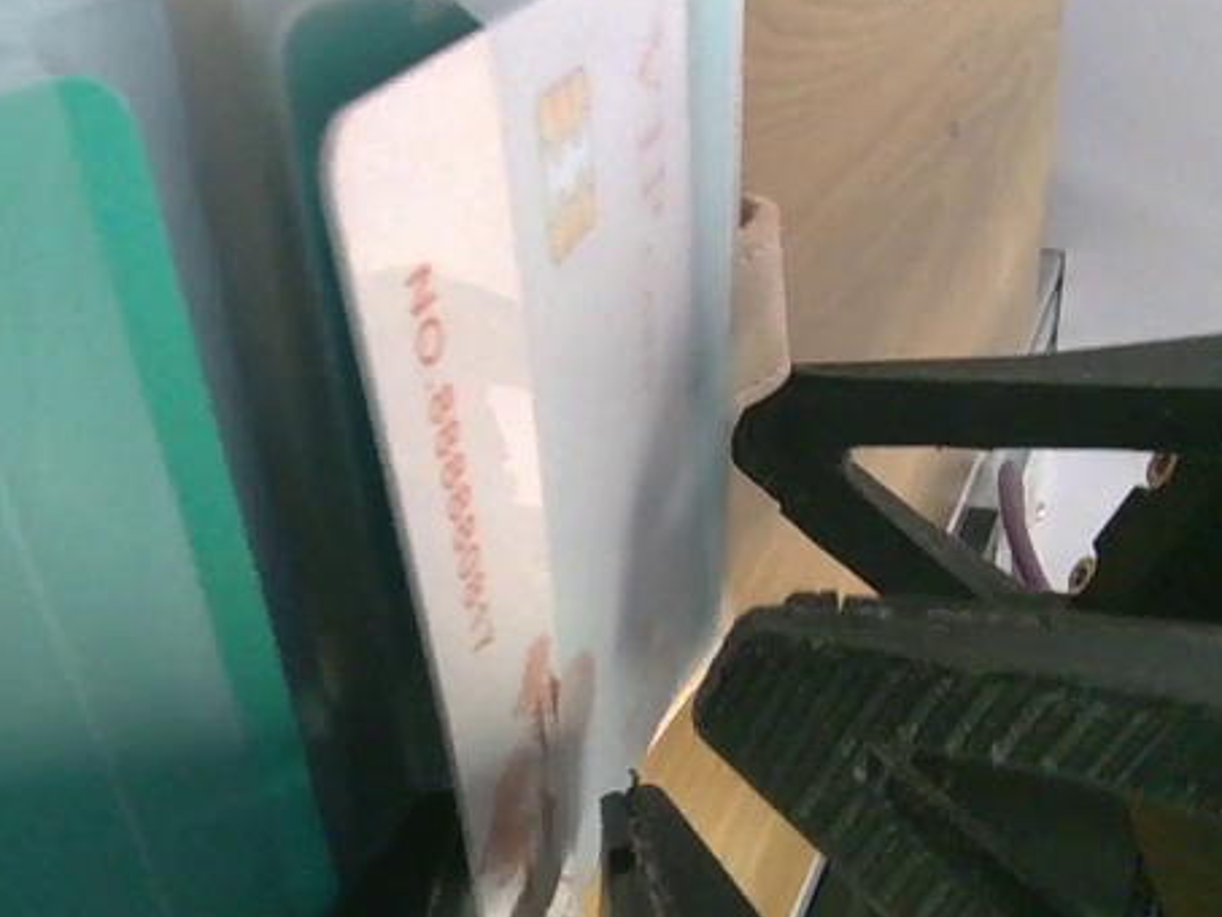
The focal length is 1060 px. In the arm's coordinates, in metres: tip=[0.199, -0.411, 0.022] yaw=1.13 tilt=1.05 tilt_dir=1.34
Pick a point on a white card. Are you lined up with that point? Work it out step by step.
White card: at (543, 349)
Where the gripper would land if lowered vertically: (544, 854)
Error right in the picture ~ -0.002 m
Error up in the picture ~ 0.047 m
Picture right, in the arm's axes = (cos(yaw), sin(yaw)) = (cos(1.13), sin(1.13)) = (0.427, 0.904)
Picture up, in the arm's axes = (-sin(yaw), cos(yaw)) = (-0.904, 0.427)
Move = error right * picture right + error up * picture up = -0.002 * (0.427, 0.904) + 0.047 * (-0.904, 0.427) = (-0.043, 0.018) m
Target = tip + move = (0.199, -0.411) + (-0.043, 0.018) = (0.156, -0.393) m
Distance to move = sqrt((-0.043)**2 + 0.018**2) = 0.047 m
Lined up (within 0.02 m)? 0.047 >= 0.02, so no
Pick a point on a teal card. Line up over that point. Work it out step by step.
Teal card: at (4, 856)
Where the gripper would land if lowered vertically: (544, 854)
Error right in the picture ~ -0.046 m
Error up in the picture ~ 0.027 m
Picture right, in the arm's axes = (cos(yaw), sin(yaw)) = (cos(1.13), sin(1.13)) = (0.427, 0.904)
Picture up, in the arm's axes = (-sin(yaw), cos(yaw)) = (-0.904, 0.427)
Move = error right * picture right + error up * picture up = -0.046 * (0.427, 0.904) + 0.027 * (-0.904, 0.427) = (-0.044, -0.030) m
Target = tip + move = (0.199, -0.411) + (-0.044, -0.030) = (0.155, -0.441) m
Distance to move = sqrt((-0.044)**2 + (-0.030)**2) = 0.053 m
Already lined up (within 0.02 m)? 0.053 >= 0.02, so no
